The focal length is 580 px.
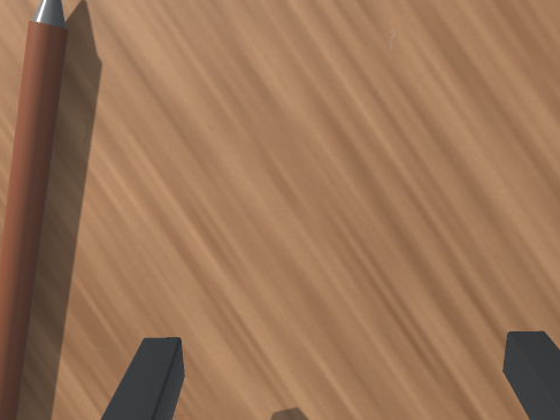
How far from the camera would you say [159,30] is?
151 mm

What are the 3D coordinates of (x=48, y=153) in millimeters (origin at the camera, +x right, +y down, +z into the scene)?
(-62, -15, 157)

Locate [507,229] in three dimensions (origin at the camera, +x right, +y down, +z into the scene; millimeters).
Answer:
(55, 5, 138)

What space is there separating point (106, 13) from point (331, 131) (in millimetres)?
68

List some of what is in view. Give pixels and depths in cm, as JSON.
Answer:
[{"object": "pen", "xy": [22, 229], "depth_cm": 15.8}]

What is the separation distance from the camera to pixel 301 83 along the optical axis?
144 millimetres

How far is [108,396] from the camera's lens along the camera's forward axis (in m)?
0.169

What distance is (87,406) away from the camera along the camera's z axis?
17.1 centimetres

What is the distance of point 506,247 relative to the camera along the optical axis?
13.8 centimetres

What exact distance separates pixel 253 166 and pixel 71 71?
0.056 m

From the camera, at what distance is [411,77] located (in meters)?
0.138

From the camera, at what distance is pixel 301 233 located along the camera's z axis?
149mm

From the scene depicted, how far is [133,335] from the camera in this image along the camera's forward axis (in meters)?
0.164
